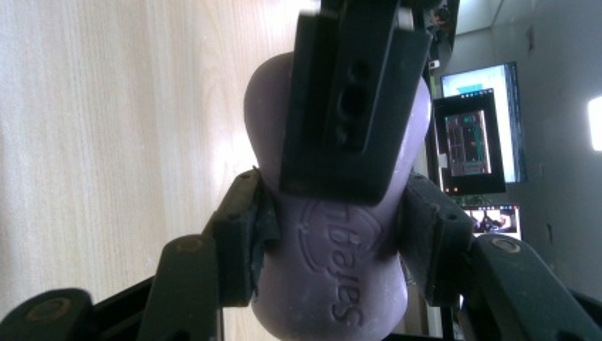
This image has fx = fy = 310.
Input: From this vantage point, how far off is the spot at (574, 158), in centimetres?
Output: It's roughly 297.4 cm from the lens.
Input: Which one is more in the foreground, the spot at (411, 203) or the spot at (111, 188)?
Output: The spot at (411, 203) is nearer.
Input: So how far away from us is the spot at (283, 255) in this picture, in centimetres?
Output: 8.2 cm or so.
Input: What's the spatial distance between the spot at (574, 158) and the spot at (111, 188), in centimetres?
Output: About 393.8 cm apart.
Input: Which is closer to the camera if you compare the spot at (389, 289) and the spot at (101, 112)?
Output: It's the spot at (389, 289).
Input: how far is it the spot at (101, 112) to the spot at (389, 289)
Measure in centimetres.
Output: My estimate is 17.3 cm.
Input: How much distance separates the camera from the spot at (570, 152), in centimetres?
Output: I'd estimate 299.5 cm.
